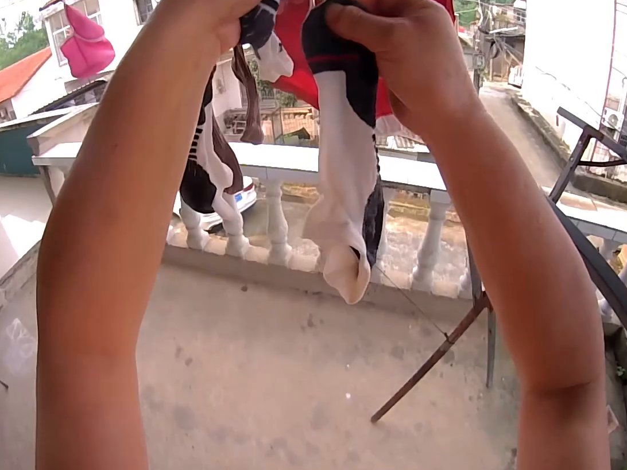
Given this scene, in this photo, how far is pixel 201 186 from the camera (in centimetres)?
35.8

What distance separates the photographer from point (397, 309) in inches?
70.89

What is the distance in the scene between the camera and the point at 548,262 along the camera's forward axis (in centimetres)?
19.3

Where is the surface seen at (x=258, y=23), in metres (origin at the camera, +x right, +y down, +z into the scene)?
(-0.030, -0.131, 0.187)

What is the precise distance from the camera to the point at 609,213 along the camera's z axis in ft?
4.18

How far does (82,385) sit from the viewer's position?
0.17 m

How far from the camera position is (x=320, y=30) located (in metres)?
0.21

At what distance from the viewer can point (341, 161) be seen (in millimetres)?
248

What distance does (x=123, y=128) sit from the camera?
0.510 feet

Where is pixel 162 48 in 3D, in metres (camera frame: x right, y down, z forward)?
(-0.073, -0.095, 0.148)

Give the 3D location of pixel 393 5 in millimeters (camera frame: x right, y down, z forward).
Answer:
(56, -152, 194)

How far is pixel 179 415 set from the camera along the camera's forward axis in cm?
135.6
